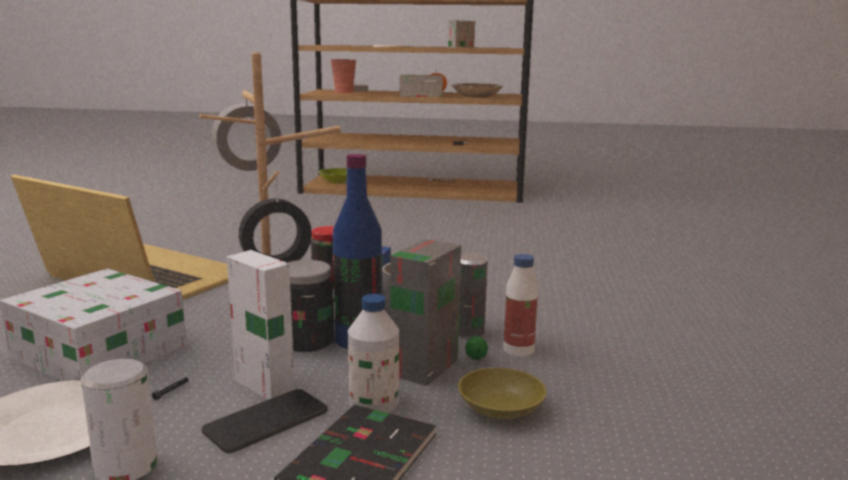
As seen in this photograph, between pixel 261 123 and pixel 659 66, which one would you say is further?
pixel 659 66

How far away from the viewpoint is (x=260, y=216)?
107.0cm

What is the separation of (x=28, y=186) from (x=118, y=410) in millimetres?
748

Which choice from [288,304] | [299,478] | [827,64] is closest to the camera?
[299,478]

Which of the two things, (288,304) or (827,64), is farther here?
(827,64)

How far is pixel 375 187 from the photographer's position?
7.171ft

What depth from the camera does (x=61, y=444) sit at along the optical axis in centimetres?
81.4

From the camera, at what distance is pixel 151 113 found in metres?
4.303

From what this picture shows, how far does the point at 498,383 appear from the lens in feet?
3.136

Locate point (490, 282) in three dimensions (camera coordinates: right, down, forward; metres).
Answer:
(0.134, 0.086, 1.392)

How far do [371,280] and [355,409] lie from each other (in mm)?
233

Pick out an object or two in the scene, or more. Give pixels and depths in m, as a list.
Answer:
- laptop (105, 239): 1.220 m

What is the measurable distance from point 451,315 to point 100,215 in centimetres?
64.8

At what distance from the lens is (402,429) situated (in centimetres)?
84.0

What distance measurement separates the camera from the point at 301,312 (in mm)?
1046

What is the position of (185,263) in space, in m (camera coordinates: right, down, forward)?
(-0.499, 0.049, 1.443)

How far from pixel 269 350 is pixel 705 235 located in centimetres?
126.1

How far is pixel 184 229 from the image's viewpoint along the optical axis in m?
1.740
